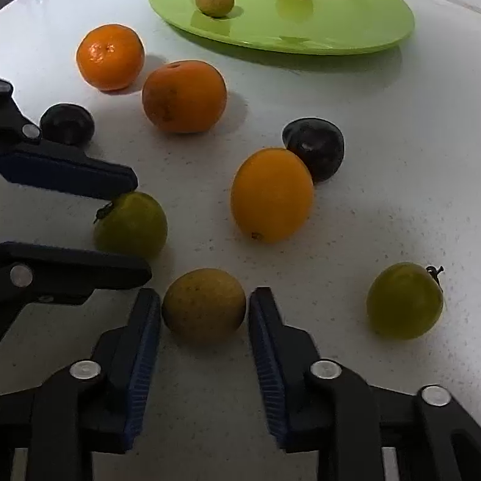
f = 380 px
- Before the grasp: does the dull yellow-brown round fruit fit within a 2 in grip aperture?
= yes
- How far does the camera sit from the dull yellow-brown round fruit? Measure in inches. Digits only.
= 4.3
